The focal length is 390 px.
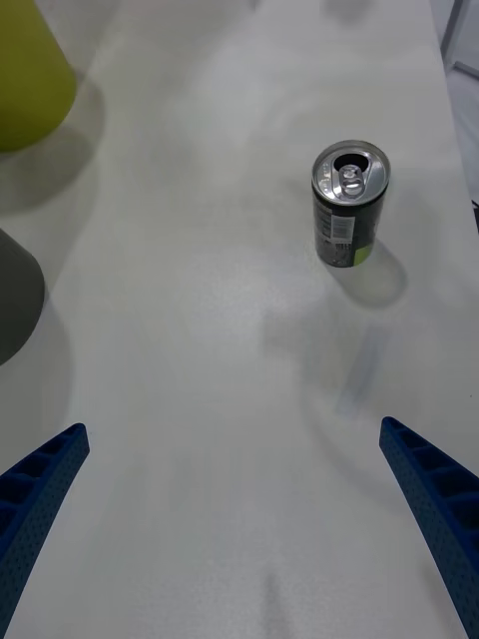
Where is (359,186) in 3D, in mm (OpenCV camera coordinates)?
(82, -92, 265)

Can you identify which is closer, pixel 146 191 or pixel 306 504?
pixel 306 504

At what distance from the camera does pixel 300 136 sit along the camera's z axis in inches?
16.10

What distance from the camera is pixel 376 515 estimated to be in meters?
0.29

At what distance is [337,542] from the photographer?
292 millimetres

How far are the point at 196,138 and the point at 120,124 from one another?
0.10 meters

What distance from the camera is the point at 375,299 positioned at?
0.34m

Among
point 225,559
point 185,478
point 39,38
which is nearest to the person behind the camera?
point 225,559

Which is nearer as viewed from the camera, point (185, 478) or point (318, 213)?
point (318, 213)

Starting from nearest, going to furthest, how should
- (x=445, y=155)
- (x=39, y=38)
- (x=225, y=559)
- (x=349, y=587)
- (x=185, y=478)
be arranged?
(x=349, y=587) < (x=225, y=559) < (x=185, y=478) < (x=445, y=155) < (x=39, y=38)

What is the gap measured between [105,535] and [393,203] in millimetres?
391

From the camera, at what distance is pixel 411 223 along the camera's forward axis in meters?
0.36

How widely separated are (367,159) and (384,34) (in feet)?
0.88

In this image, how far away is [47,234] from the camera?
440mm

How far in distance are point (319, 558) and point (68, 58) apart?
2.125 ft

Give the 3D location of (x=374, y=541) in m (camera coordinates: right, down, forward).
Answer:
(0.101, 0.163, 0.287)

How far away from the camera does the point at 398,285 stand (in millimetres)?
341

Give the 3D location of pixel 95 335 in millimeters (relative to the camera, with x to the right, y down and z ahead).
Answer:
(-141, 14, 388)

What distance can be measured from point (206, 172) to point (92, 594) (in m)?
0.41

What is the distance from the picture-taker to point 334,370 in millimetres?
330

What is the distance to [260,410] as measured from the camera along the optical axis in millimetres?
333

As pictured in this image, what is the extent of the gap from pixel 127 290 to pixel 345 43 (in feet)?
1.20

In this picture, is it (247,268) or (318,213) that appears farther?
(247,268)
